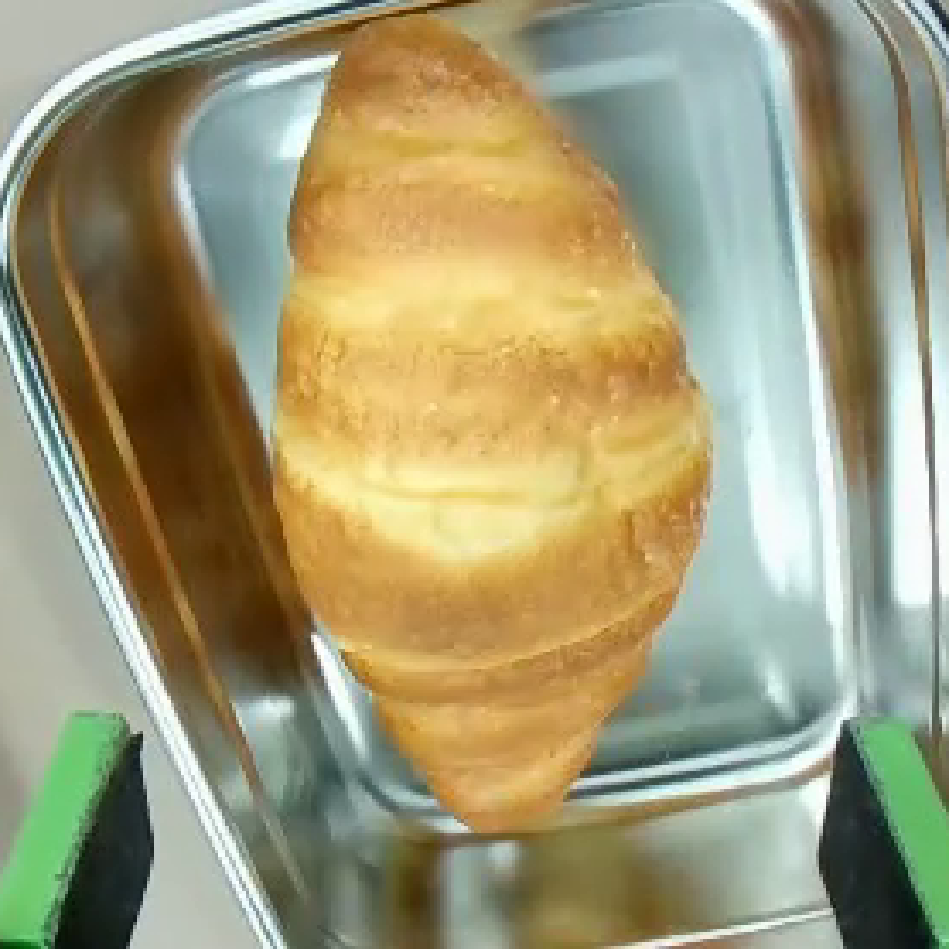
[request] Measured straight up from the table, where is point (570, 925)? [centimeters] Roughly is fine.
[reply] 4 cm.
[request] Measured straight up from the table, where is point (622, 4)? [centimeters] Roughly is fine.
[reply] 0 cm.
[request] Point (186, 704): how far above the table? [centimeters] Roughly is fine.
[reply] 5 cm.
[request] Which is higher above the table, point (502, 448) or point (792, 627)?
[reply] Point (502, 448).
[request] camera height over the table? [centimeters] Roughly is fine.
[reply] 20 cm.
